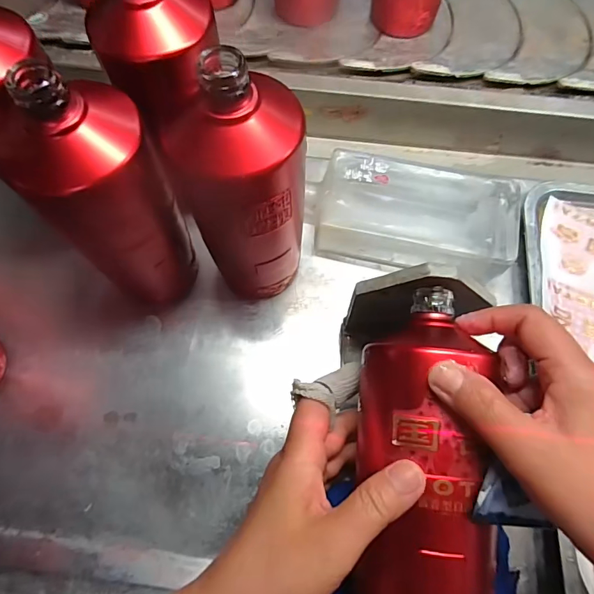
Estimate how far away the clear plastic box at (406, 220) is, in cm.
39.7
